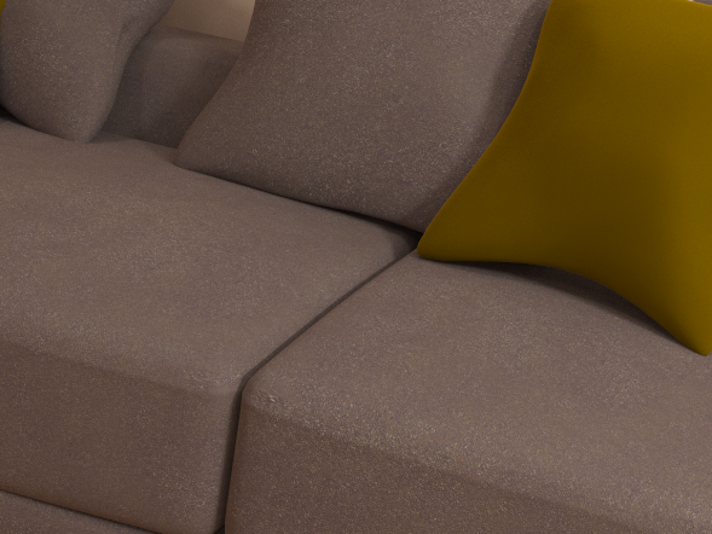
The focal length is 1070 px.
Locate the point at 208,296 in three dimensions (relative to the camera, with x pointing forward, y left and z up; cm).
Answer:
(145, 19, -4)

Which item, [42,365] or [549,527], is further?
[42,365]

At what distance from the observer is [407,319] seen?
4.83 feet

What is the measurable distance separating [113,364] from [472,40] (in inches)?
35.2

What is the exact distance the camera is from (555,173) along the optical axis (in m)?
1.60

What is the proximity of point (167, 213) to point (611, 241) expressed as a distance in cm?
69

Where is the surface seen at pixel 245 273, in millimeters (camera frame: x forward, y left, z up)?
(1544, 155, -9)

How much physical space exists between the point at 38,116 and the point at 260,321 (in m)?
1.02

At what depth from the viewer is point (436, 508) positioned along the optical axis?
3.96 ft

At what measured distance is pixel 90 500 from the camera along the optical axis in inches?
53.9

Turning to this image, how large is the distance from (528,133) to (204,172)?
2.23ft

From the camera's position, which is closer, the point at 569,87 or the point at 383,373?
the point at 383,373

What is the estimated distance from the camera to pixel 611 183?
153 centimetres

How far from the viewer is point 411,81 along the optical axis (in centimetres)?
185

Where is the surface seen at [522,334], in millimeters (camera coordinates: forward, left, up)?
(1457, -227, -92)

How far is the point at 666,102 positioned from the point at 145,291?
2.54 ft

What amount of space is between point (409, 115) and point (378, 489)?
2.67 feet

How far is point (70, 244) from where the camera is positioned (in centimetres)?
152

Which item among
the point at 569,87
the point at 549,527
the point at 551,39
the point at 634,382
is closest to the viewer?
the point at 549,527

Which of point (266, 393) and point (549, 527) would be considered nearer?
point (549, 527)

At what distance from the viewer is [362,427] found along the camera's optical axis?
48.1 inches

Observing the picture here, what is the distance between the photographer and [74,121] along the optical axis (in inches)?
85.5

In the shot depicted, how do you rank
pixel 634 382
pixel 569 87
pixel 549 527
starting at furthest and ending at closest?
pixel 569 87
pixel 634 382
pixel 549 527
